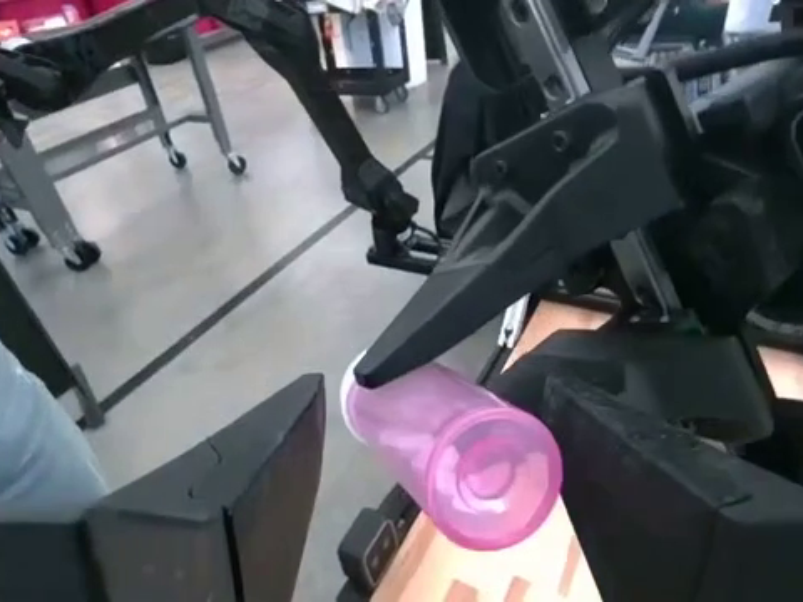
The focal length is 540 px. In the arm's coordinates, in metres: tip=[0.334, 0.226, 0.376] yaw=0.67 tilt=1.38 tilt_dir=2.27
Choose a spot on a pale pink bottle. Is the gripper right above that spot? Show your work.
Pale pink bottle: at (470, 457)
Going straight down, the gripper lands at: (436, 396)
Error right in the picture ~ 0.004 m
Error up in the picture ~ -0.020 m
Picture right, in the arm's axes = (cos(yaw), sin(yaw)) = (cos(0.67), sin(0.67)) = (0.784, 0.621)
Picture up, in the arm's axes = (-sin(yaw), cos(yaw)) = (-0.621, 0.784)
Move = error right * picture right + error up * picture up = 0.004 * (0.784, 0.621) + (-0.020) * (-0.621, 0.784) = (0.016, -0.013) m
Goal = tip + move = (0.334, 0.226) + (0.016, -0.013) = (0.350, 0.213) m
Distance to move = sqrt(0.016**2 + (-0.013)**2) = 0.021 m
Lined up (within 0.02 m)? 0.021 >= 0.02, so no
